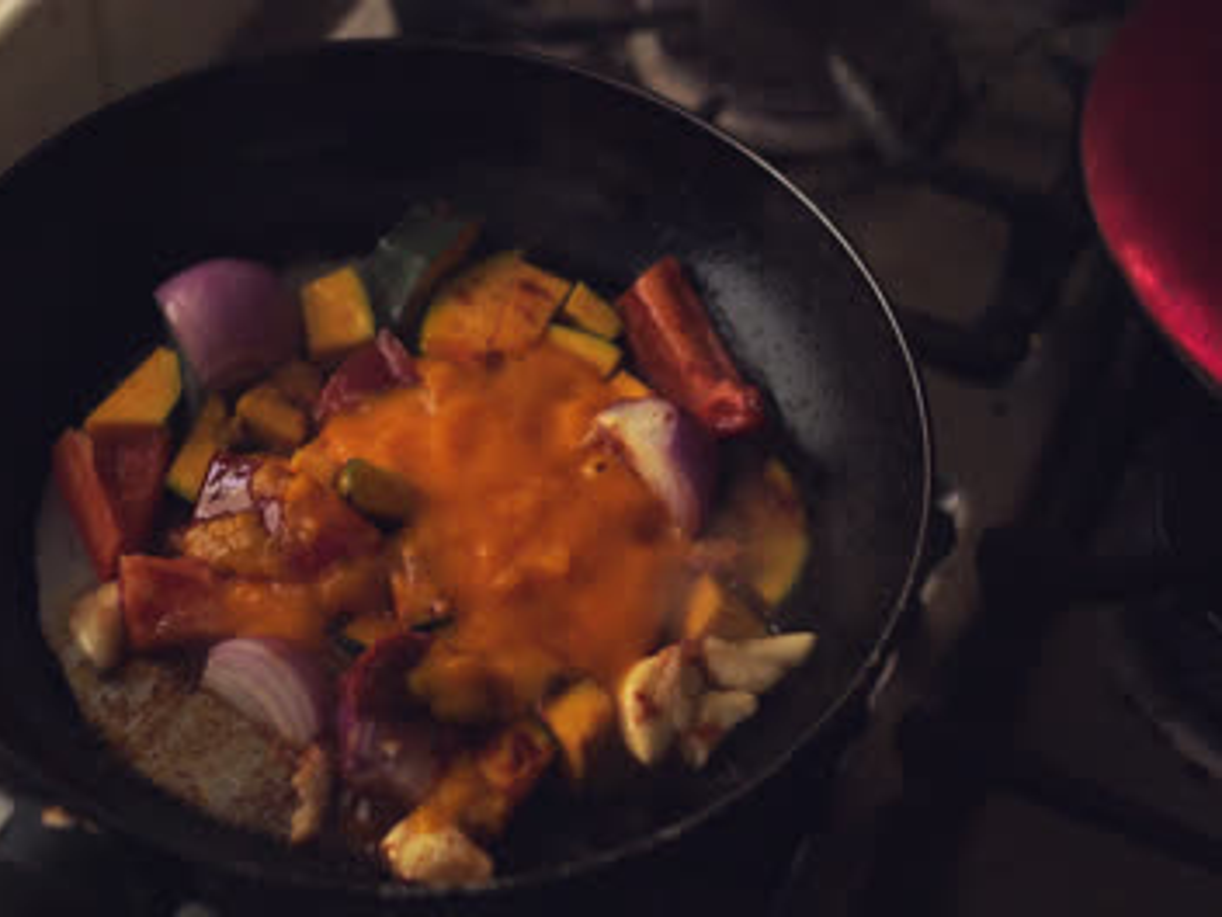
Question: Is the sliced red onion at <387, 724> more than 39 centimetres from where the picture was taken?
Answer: yes

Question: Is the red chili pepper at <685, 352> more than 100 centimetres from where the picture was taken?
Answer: no

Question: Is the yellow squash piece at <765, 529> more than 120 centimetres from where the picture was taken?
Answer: no

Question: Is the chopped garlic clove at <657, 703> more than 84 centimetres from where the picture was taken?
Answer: no

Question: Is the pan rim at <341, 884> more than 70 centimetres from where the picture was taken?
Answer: no

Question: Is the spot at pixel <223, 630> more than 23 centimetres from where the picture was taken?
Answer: yes

